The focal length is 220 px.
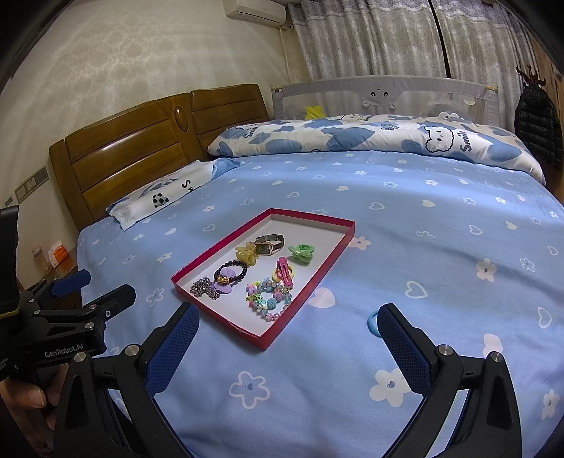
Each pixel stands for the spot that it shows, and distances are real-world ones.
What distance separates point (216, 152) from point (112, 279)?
1.155 metres

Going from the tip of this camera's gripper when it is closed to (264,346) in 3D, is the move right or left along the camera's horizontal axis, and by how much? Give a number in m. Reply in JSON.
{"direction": "left", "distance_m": 0.026}

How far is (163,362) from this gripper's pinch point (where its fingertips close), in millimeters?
81

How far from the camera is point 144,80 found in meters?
0.902

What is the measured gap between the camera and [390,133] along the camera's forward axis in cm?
87.1

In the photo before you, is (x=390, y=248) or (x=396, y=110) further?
(x=396, y=110)

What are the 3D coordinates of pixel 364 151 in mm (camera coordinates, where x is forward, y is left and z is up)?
(932, -379, 432)

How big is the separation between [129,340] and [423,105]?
1.891 m

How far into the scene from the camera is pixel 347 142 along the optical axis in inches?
38.12

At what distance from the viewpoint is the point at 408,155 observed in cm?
81.3

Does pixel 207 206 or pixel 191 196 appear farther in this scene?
pixel 191 196

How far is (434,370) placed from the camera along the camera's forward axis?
51 millimetres

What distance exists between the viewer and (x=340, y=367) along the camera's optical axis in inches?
7.82

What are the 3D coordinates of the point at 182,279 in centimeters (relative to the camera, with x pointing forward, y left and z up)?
(35.6, 18.6, -6.9)

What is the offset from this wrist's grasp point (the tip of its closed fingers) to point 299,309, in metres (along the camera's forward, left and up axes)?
(0.154, -0.017, -0.056)

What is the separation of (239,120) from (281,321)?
1.724 meters

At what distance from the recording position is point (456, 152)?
71.5 cm

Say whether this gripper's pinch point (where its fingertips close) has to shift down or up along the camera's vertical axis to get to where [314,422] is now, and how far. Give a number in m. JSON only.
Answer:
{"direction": "down", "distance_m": 0.133}

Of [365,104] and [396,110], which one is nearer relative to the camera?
[396,110]

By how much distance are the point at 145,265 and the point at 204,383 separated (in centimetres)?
36.1

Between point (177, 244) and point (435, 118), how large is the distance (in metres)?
1.500

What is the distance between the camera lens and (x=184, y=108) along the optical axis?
116.2 centimetres

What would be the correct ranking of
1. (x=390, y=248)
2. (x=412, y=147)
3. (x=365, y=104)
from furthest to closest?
(x=365, y=104), (x=412, y=147), (x=390, y=248)

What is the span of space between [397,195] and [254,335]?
1.630ft

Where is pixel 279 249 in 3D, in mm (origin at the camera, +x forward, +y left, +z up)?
(412, 11, -15)

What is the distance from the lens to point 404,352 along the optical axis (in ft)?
0.232

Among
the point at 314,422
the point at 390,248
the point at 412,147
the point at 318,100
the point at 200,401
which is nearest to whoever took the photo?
the point at 314,422
